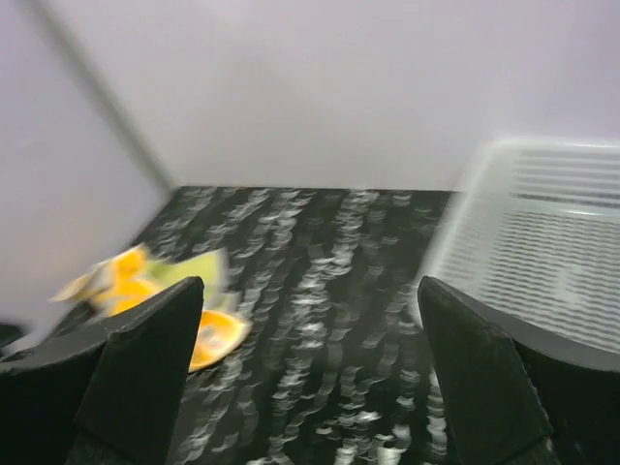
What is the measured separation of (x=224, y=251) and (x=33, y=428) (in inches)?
27.05

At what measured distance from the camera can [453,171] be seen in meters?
0.644

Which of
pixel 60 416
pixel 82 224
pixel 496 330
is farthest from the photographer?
pixel 82 224

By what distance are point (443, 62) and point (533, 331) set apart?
1.681 ft

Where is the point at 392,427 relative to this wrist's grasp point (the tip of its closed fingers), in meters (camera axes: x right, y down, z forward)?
(0.091, 0.196, 0.276)

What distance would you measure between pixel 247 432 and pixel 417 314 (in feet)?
0.875

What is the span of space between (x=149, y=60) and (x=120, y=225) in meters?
0.388

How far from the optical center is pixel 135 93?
792 mm

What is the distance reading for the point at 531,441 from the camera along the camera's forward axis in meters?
0.073

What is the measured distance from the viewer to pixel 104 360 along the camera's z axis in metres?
0.080

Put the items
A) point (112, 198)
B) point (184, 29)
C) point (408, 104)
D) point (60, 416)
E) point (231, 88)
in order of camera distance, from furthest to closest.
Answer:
point (112, 198), point (231, 88), point (184, 29), point (408, 104), point (60, 416)

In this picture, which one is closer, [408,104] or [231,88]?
[408,104]

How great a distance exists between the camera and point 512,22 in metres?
0.446

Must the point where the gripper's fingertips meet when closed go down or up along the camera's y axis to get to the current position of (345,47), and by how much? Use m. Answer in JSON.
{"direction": "up", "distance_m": 0.294}

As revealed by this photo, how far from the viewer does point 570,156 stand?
1.746 feet

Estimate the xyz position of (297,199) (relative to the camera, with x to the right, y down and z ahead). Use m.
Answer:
(-0.033, -0.077, 0.784)

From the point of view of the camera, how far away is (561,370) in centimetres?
6.4

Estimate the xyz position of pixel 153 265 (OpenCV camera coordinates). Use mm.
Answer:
(-327, 60, 771)

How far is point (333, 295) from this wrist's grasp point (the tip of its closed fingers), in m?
0.438

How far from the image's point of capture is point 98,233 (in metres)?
0.848

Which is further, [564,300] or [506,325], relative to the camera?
[564,300]

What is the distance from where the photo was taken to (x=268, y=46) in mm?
593

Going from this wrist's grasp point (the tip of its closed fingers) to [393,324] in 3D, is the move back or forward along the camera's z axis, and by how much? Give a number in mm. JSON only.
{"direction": "forward", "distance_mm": 367}

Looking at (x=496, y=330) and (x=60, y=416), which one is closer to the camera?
(x=60, y=416)

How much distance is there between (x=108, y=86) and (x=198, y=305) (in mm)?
850

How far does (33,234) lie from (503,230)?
84.9cm

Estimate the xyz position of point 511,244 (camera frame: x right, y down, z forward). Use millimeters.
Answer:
(287, 12, 547)
